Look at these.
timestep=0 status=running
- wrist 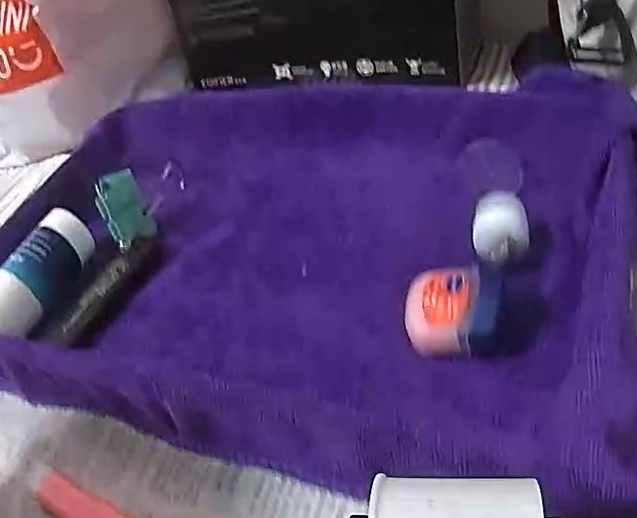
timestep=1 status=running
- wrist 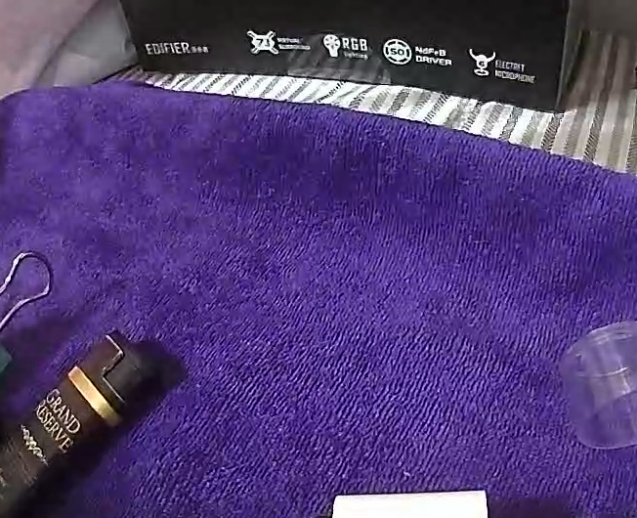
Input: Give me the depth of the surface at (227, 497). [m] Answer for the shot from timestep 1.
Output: ~0.134 metres
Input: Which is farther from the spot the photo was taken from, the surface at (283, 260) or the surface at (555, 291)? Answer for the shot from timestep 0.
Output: The surface at (283, 260)
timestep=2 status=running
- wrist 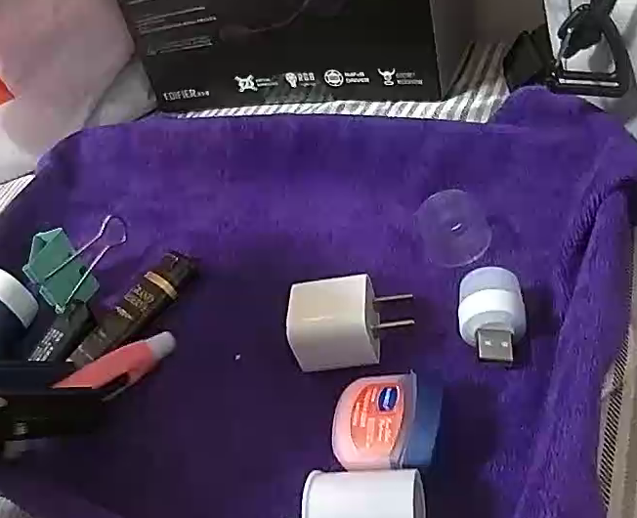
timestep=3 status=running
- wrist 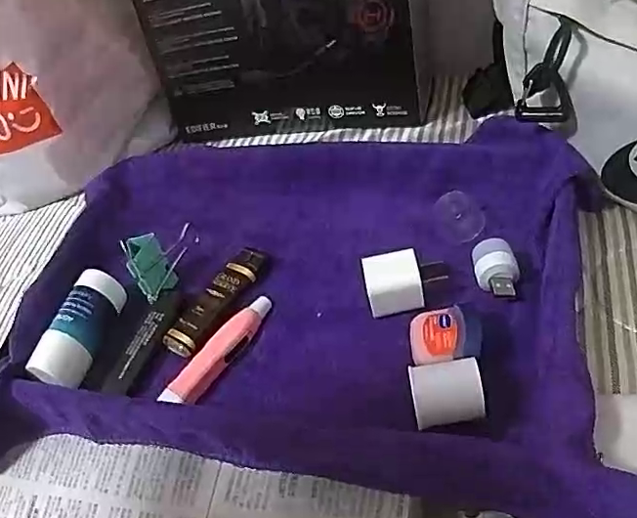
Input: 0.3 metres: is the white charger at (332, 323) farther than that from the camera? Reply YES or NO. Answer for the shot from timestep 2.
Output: NO
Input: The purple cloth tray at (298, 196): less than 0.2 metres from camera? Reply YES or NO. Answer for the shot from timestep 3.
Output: NO
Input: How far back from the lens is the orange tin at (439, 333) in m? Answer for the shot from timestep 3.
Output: ~0.284 metres
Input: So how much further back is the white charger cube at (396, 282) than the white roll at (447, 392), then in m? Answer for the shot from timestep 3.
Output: ~0.055 metres
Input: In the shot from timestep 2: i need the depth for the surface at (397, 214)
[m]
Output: ~0.270 metres
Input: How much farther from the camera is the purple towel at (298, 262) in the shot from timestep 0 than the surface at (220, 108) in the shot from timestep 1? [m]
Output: 0.091 metres
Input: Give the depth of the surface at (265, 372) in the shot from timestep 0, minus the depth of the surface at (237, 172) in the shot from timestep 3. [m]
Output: -0.190 metres
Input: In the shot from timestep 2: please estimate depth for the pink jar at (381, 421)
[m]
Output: ~0.177 metres
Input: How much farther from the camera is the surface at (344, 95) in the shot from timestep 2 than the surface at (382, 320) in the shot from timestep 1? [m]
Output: 0.212 metres
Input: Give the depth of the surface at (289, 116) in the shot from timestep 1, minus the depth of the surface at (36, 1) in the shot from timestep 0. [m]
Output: -0.178 metres
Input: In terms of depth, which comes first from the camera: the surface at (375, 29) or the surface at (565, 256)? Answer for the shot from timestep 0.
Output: The surface at (565, 256)
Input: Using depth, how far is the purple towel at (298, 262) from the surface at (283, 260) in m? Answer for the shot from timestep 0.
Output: ~0.008 metres
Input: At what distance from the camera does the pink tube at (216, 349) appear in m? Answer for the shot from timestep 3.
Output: ~0.324 metres
